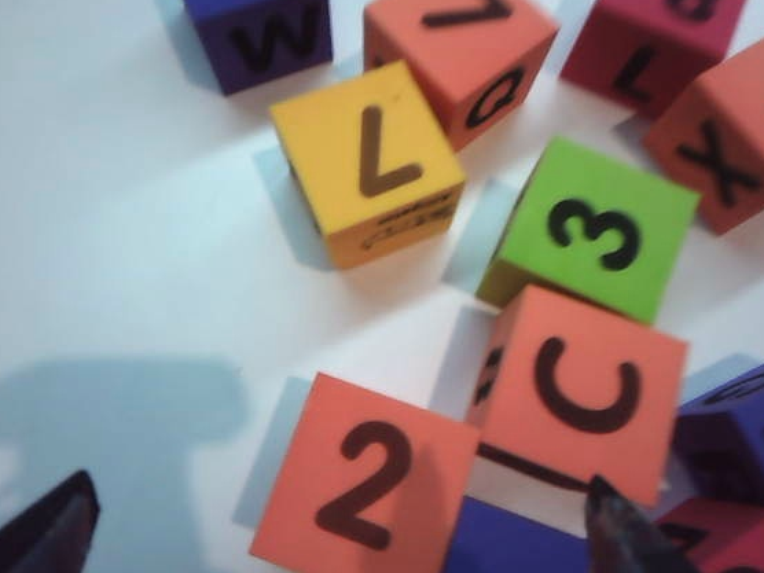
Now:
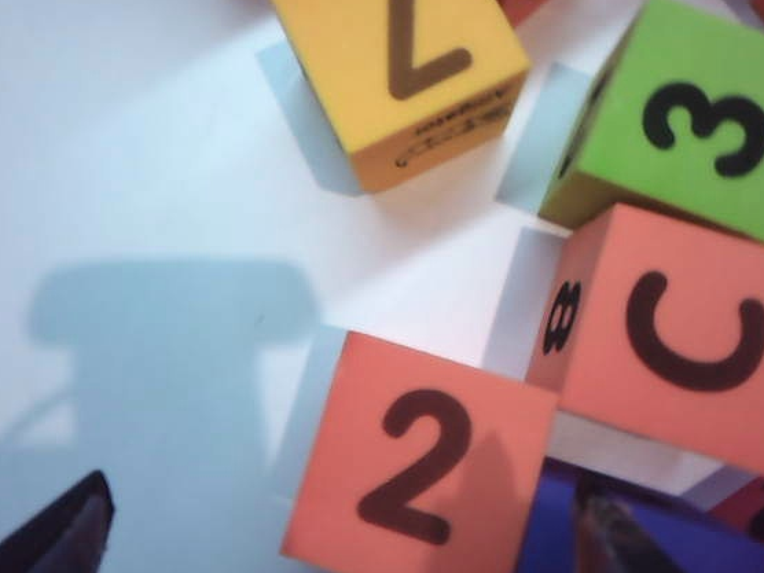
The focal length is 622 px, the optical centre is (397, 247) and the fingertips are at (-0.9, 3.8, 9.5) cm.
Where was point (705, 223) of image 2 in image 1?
[593, 303]
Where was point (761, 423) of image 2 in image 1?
[636, 459]
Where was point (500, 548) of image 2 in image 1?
[432, 555]
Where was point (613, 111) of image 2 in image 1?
[525, 217]
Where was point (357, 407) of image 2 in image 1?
[320, 434]
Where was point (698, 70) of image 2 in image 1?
[589, 191]
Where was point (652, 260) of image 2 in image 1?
[553, 329]
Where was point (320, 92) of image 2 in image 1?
[306, 188]
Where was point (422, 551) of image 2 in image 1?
[367, 555]
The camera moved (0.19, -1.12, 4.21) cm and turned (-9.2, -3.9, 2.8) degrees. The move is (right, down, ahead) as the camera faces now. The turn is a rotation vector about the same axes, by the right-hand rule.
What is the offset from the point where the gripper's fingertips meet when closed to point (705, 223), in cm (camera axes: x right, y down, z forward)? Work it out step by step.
In image 1: (593, 303)
Lens distortion: small
Corrected for the turn = (593, 303) rotated by (9.2, 3.9, -2.8) degrees = (641, 192)
Parallax in x = 641 - 705 = -64 px
Pixels from centre = 641 - 397 = 244 px
Depth = (focal length * move right - pixels from centre * move ahead) / parallax = (622 * 0.19 - 244 * 4.21) / (-64) = (118.18 - 1027.24) / (-64) = -909.06 / (-64) = 14.2 cm
Right of the camera = (x - centre x) * depth / focal length = (705 - 397) * 14.2 / 622 = 7.0 cm
Down from the camera = (y - centre y) * depth / focal length = (223 - 247) * 14.2 / 622 = -0.5 cm
From the fingertips = (right, down, depth) - fingertips = (7.0, -0.5, 14.2) - (-0.9, 3.8, 9.5) = (7.9, -4.3, 4.7) cm
Between the fingers? no
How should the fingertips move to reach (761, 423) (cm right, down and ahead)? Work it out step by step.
In image 1: (636, 459)
Lens distortion: small
Corrected for the turn = (636, 459) rotated by (9.2, 3.9, -2.8) degrees = (683, 344)
Parallax in y = 344 - 423 = -79 px
Pixels from centre = 344 - 247 = 97 px
Depth = (focal length * move down - pixels from centre * move ahead) / parallax = (622 * (-1.12) - 97 * 4.21) / (-79) = (-696.64 - 408.37) / (-79) = -1105.01 / (-79) = 14.0 cm
Right of the camera = (x - centre x) * depth / focal length = (761 - 397) * 14.0 / 622 = 8.2 cm
Down from the camera = (y - centre y) * depth / focal length = (423 - 247) * 14.0 / 622 = 4.0 cm
From the fingertips = (right, down, depth) - fingertips = (8.2, 4.0, 14.0) - (-0.9, 3.8, 9.5) = (9.1, 0.2, 4.5) cm
Between the fingers? no
